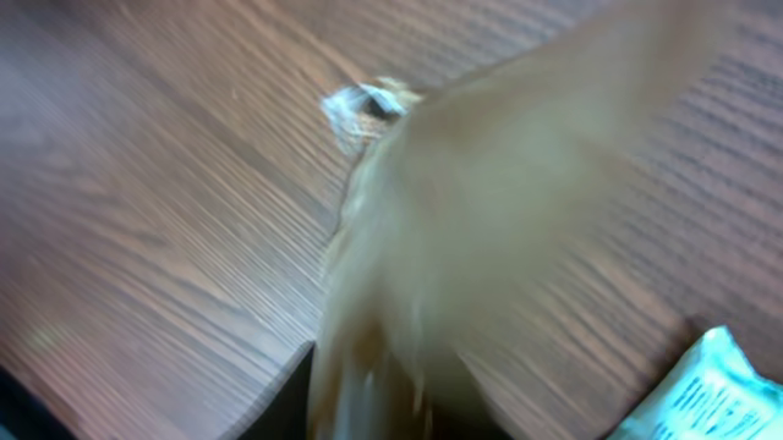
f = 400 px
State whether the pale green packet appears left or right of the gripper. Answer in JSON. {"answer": "right"}
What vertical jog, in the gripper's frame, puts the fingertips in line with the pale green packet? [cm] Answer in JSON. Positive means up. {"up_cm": -6.5}
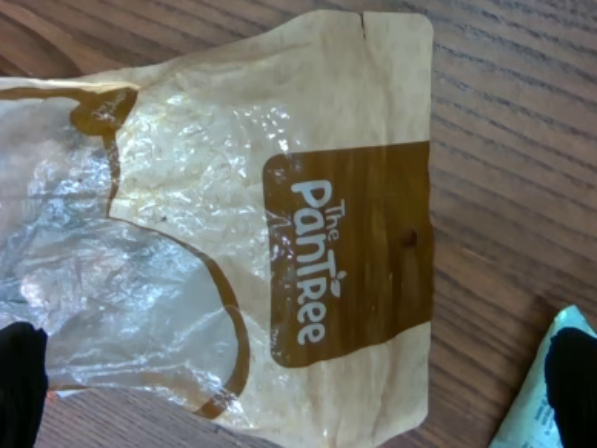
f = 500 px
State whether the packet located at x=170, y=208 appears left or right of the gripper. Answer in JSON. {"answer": "left"}
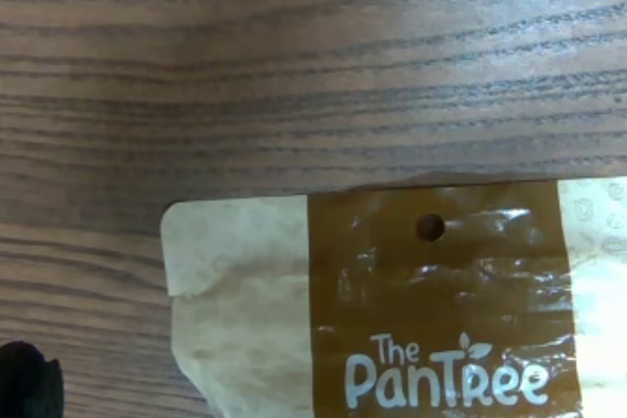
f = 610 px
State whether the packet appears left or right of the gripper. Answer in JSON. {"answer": "right"}
